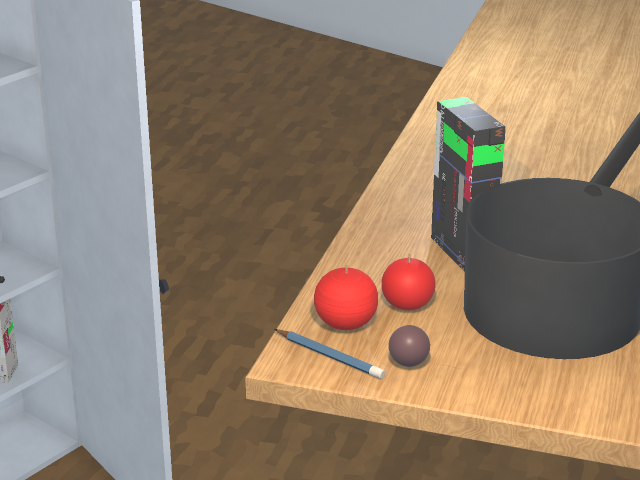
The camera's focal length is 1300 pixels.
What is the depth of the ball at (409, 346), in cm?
130.0
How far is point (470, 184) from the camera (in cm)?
145.5
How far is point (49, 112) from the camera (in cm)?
235.8
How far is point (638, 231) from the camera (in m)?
1.419
